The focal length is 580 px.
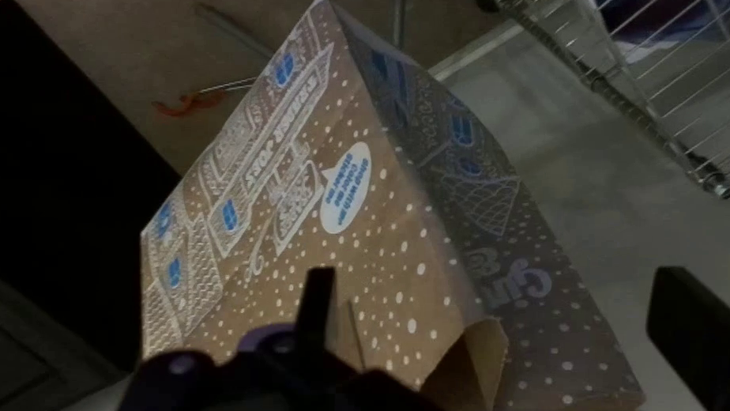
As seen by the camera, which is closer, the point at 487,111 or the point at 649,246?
the point at 649,246

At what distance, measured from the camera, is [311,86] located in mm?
398

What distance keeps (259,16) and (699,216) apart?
1.119m

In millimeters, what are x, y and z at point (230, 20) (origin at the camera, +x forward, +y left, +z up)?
(1490, 334, 459)

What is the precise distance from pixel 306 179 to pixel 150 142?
141.1 centimetres

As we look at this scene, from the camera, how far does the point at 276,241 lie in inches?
14.59

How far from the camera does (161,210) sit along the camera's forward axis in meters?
0.544

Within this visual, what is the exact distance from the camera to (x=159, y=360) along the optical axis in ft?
0.353

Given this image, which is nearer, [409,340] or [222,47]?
[409,340]

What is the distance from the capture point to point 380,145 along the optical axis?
0.305m

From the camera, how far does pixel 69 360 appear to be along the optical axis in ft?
3.604

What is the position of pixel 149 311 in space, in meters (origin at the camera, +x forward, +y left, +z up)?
(0.497, 0.183, -0.091)

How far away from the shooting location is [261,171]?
0.422 meters

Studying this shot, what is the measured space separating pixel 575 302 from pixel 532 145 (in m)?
0.871

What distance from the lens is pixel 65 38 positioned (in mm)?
1492

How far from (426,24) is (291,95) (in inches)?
46.74

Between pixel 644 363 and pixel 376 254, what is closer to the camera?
pixel 376 254

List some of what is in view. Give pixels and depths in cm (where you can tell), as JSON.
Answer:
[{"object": "gift bag", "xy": [387, 235], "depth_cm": 27.6}, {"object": "wire rack", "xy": [640, 119]}]
